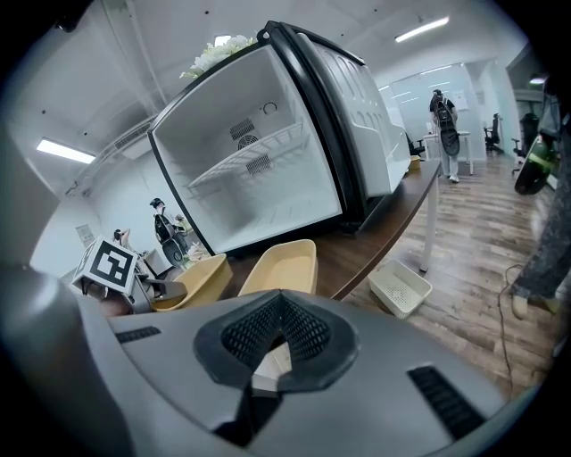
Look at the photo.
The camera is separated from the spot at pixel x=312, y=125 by 22.9 centimeters.
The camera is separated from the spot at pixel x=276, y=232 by 33.9 centimeters.
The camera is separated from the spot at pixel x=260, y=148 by 33.4 centimeters.
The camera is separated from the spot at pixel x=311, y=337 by 7.3 centimeters.
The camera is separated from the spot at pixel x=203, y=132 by 40.3 centimeters.
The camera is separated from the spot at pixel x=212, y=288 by 19.8 centimeters.
